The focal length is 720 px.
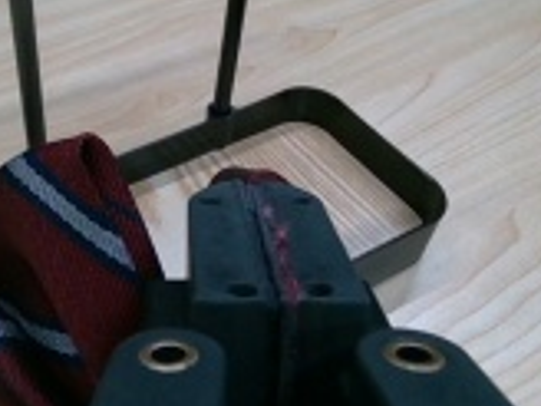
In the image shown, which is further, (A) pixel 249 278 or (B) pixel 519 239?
(B) pixel 519 239

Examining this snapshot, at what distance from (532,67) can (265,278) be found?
1.294ft

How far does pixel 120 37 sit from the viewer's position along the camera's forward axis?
16.15 inches

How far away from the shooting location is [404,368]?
72mm

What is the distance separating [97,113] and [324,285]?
0.985ft

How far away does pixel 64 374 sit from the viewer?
9.8 cm

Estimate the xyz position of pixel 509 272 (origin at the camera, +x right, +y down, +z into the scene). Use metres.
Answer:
(0.102, 0.030, 0.327)

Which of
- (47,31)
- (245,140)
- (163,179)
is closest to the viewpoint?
(163,179)

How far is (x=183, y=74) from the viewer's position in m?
0.39

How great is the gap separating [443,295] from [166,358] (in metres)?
0.26

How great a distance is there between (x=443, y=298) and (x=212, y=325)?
24.7cm

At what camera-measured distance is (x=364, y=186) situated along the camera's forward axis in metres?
0.34

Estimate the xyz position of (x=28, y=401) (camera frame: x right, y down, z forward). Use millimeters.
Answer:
(-33, 27, 95)

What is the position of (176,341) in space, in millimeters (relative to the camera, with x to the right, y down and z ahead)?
(-10, 14, 73)

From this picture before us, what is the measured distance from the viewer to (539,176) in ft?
1.23

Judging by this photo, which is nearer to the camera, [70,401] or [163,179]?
[70,401]

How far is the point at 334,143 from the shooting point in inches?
14.08

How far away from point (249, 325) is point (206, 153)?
0.859ft

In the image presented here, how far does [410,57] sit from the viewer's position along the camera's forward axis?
432 millimetres

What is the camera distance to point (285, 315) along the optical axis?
3.17 inches

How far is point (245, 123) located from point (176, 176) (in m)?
0.04

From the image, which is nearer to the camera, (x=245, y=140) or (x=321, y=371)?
(x=321, y=371)

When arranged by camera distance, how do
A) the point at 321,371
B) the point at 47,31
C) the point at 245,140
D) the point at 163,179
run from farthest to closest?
the point at 47,31 > the point at 245,140 > the point at 163,179 > the point at 321,371
